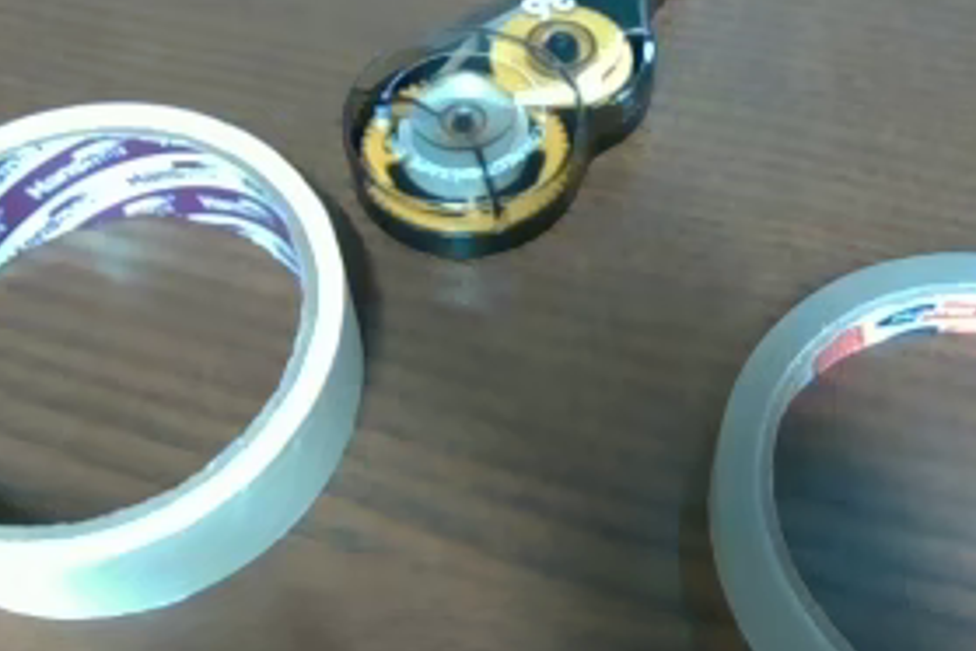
From the viewpoint of someone facing the lens, which side is the white tape roll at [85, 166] on when compared to the black-and-gold correction-tape dispenser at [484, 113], left or right? right
After a quarter turn clockwise, is the white tape roll above or below the black-and-gold correction-tape dispenser? above
